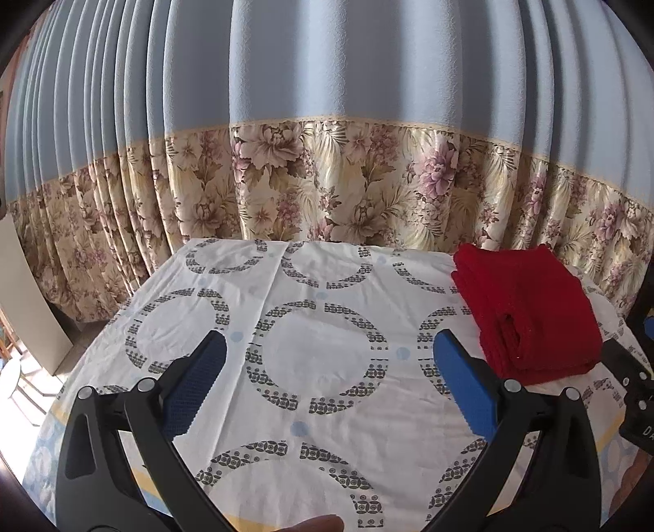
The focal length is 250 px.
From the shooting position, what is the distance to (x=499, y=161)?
0.454 meters

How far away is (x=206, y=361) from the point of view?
80 mm

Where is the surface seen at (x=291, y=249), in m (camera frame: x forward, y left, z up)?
(0.489, 0.072, 0.026)

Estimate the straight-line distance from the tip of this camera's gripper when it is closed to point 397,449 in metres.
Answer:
0.156

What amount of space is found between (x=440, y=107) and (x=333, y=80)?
226mm

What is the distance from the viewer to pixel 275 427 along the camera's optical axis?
0.645 feet

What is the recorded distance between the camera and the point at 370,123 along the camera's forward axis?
1.652ft

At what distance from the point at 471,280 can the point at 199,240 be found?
54.4cm

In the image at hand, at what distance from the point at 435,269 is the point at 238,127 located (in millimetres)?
534

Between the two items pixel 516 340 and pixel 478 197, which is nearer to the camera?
pixel 516 340

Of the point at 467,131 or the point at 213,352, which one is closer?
the point at 213,352

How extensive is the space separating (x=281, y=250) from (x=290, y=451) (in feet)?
1.209

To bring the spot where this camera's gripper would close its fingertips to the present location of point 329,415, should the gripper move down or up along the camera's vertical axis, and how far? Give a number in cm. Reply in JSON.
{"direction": "down", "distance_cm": 11.3}

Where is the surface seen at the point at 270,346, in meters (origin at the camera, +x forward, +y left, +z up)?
(0.284, 0.068, -0.101)

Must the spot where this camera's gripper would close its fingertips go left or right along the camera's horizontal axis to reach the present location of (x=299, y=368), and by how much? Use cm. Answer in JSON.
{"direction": "left", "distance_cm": 3.1}

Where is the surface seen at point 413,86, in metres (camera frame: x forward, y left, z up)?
(0.436, -0.190, 0.390)

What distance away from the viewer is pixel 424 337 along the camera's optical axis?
29.4 centimetres

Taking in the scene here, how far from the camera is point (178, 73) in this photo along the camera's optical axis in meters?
0.406

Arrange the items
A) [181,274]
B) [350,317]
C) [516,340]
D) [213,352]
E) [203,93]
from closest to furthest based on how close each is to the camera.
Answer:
1. [213,352]
2. [516,340]
3. [350,317]
4. [181,274]
5. [203,93]

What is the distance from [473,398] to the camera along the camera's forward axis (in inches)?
2.55

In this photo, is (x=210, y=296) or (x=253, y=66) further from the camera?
(x=253, y=66)

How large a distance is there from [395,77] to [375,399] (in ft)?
1.982

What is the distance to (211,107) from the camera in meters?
0.505

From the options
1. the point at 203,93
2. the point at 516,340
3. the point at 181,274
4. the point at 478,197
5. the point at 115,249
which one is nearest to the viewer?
the point at 516,340

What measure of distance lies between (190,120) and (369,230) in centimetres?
56.0

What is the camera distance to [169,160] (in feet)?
1.685

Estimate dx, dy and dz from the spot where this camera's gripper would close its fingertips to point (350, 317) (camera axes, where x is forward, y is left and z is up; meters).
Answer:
(0.200, -0.030, -0.039)
